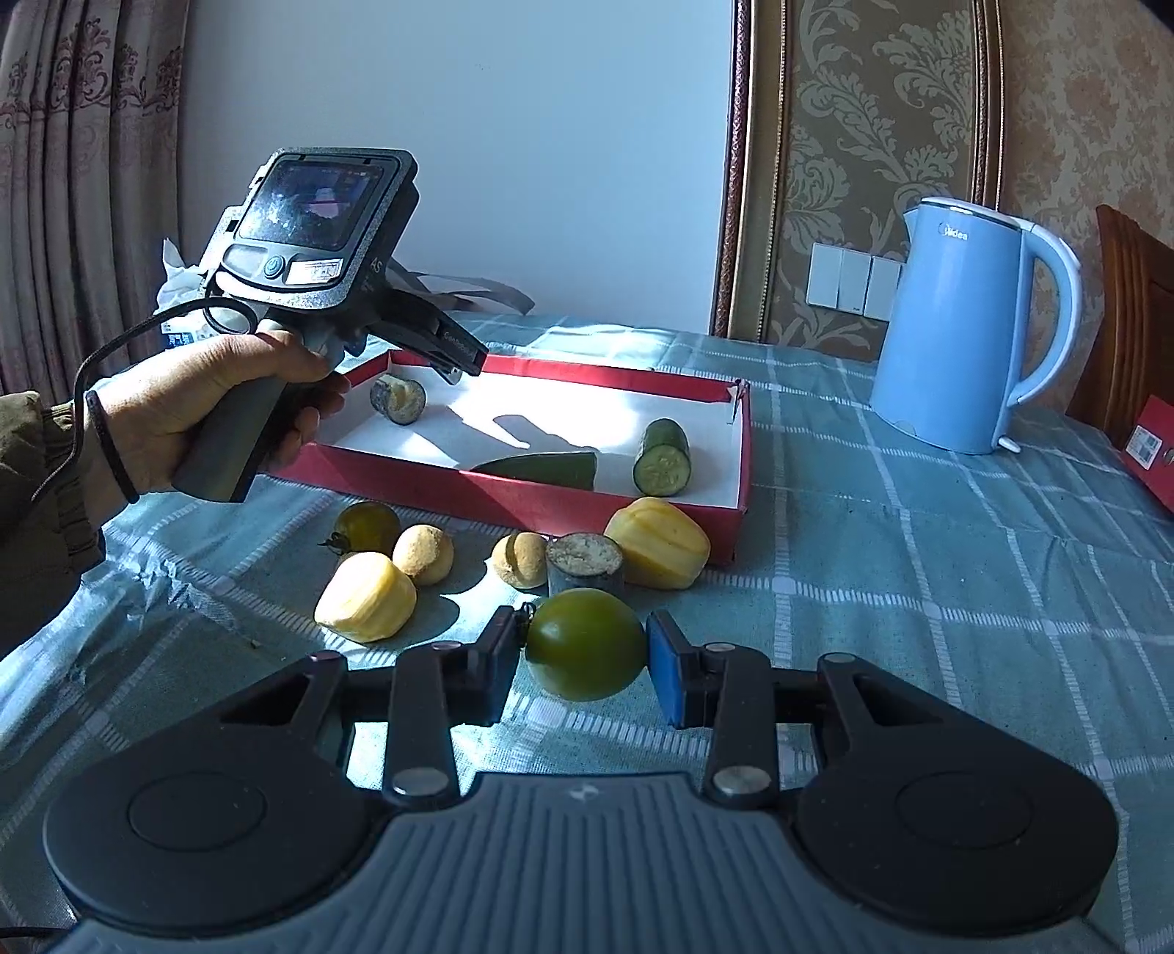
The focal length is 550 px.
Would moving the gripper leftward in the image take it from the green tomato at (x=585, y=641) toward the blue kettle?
no
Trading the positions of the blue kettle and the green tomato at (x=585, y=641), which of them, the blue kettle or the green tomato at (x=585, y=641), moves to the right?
the green tomato
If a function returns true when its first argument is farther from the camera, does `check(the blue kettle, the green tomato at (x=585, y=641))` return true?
yes
